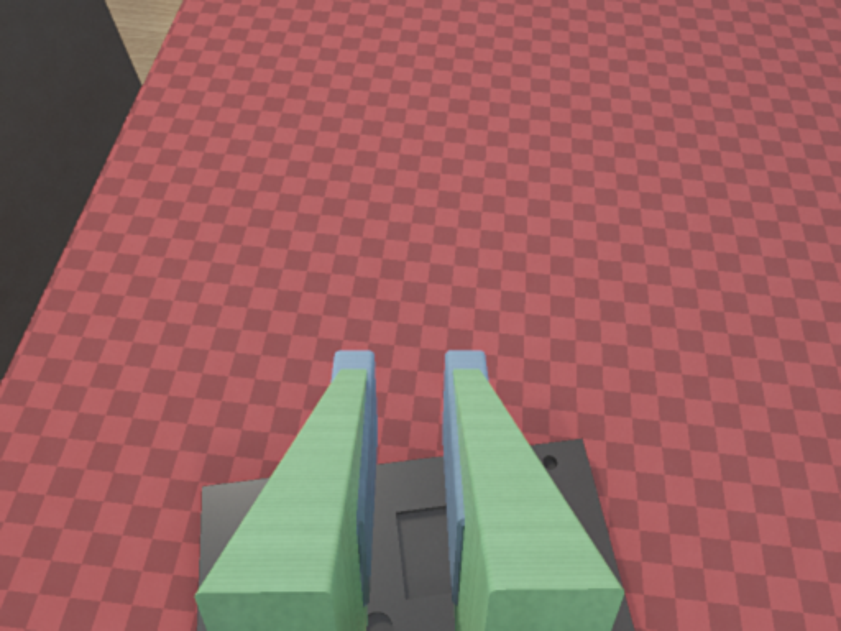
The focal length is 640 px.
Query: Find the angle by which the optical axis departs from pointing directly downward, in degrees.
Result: Approximately 30°.
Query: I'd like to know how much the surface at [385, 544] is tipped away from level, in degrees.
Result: Approximately 0°.
